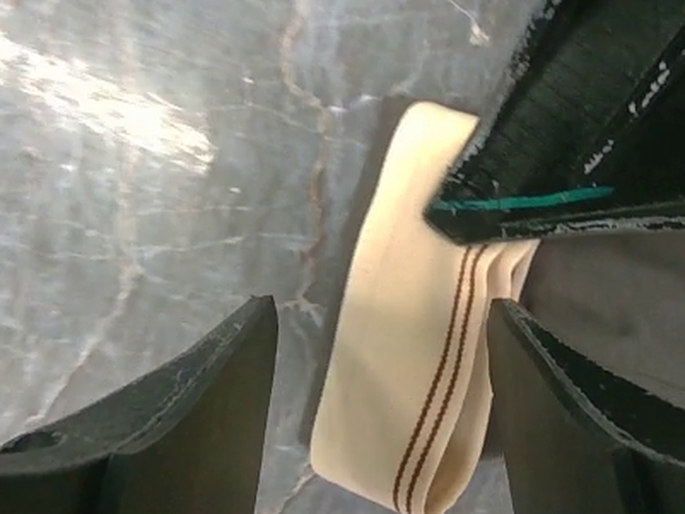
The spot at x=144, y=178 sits 170 millimetres from the camera.
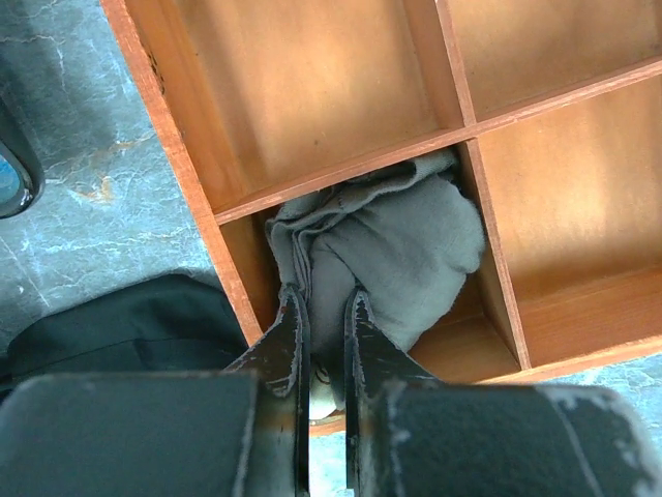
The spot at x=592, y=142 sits 155 millimetres from the camera.
